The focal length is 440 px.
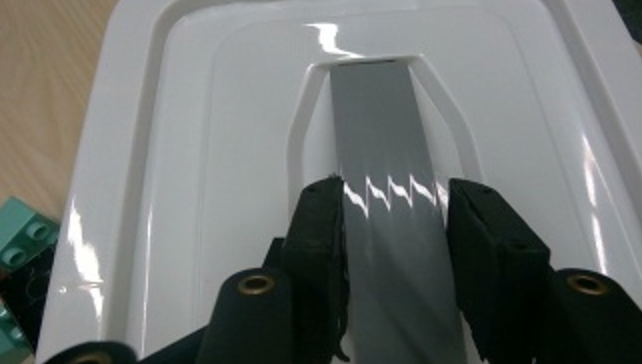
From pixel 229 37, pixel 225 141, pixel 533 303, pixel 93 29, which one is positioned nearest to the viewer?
pixel 533 303

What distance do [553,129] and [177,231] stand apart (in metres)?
0.131

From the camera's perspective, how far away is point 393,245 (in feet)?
0.319

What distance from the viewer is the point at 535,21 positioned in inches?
6.64

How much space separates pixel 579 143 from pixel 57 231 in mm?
260

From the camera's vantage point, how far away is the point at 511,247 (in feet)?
0.232

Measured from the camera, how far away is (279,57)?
0.172m

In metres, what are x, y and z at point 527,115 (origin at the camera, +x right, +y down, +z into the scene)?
(0.075, -0.024, 0.152)

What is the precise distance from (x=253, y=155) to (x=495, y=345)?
0.337ft

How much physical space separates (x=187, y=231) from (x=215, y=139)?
3.8 cm

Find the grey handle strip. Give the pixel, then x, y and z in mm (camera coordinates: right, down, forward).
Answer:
(385, 157), at (17, -7, 117)

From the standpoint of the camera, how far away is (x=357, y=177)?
11.3 centimetres

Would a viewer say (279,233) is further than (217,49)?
No

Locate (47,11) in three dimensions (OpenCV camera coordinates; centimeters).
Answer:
(-20.6, -12.9, 34.4)

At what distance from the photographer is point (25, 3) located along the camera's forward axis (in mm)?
350

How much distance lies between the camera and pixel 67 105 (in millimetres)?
305

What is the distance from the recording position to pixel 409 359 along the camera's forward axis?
85 mm

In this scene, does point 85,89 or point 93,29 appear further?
point 93,29
